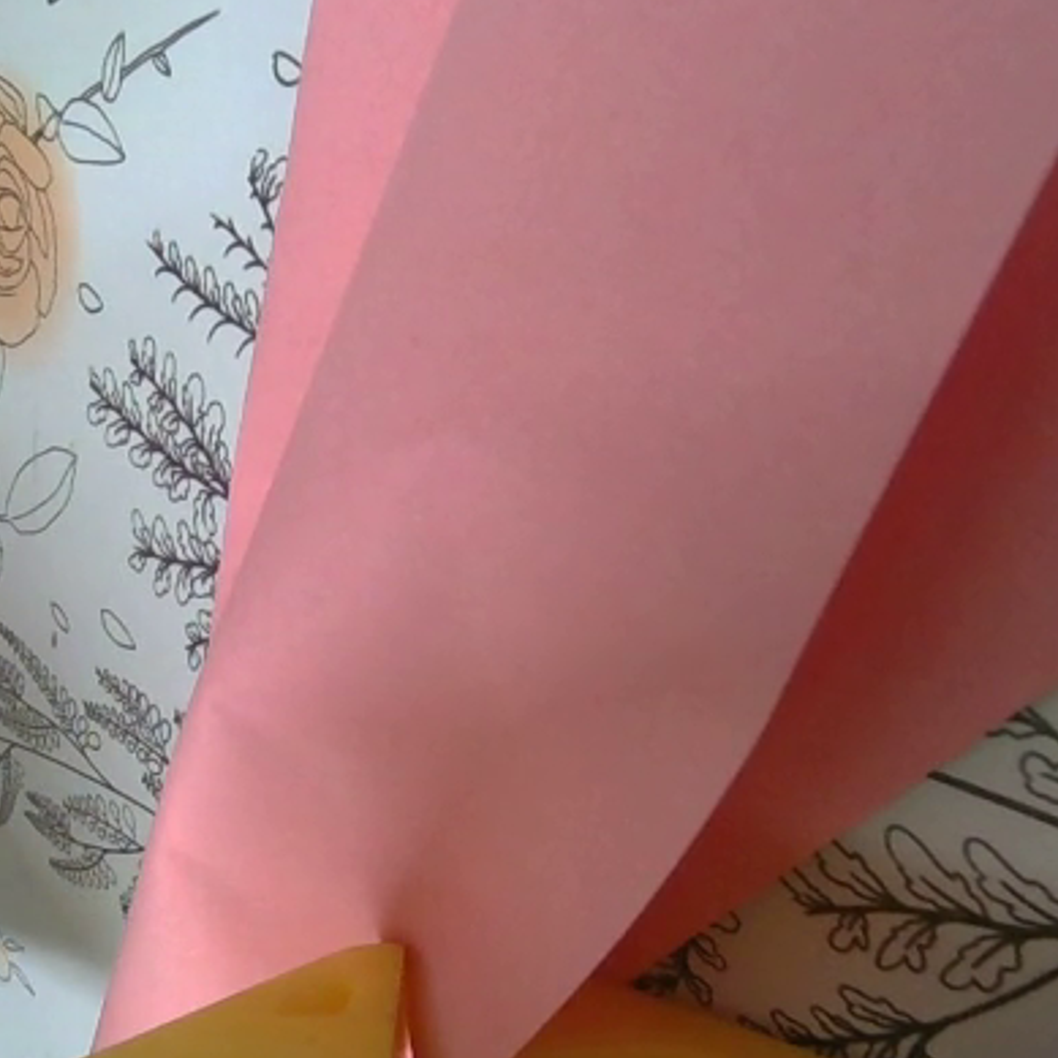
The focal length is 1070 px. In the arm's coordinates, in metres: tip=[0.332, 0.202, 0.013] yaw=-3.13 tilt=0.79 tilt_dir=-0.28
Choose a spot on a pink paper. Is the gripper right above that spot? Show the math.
Pink paper: pixel (697, 218)
Going straight down, the gripper lands at: (450, 975)
Gap right in the image ~ 0.026 m
Gap up in the image ~ 0.062 m
Image right, in the arm's axes = (cos(yaw), sin(yaw)) = (cos(-3.13), sin(-3.13)) = (-1.000, -0.012)
Image up, in the arm's axes = (-sin(yaw), cos(yaw)) = (0.012, -1.000)
Move = gap right * image right + gap up * image up = 0.026 * (-1.000, -0.012) + 0.062 * (0.012, -1.000) = (-0.025, -0.062) m
Target = tip + move = (0.332, 0.202) + (-0.025, -0.062) = (0.307, 0.140) m
Distance to move = sqrt((-0.025)**2 + (-0.062)**2) = 0.067 m
Lined up (within 0.02 m)? 0.067 >= 0.02, so no
